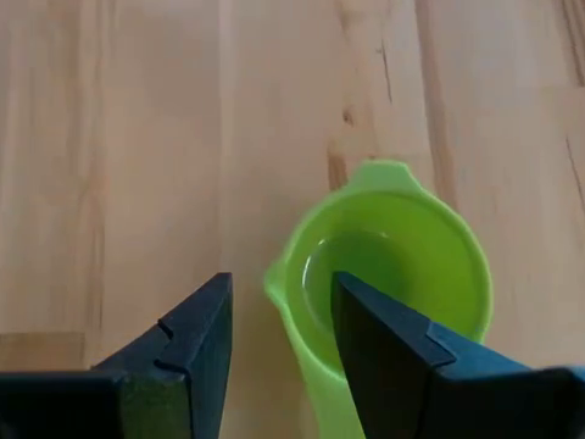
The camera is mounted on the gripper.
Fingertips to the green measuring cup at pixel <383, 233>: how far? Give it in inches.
2.1 in

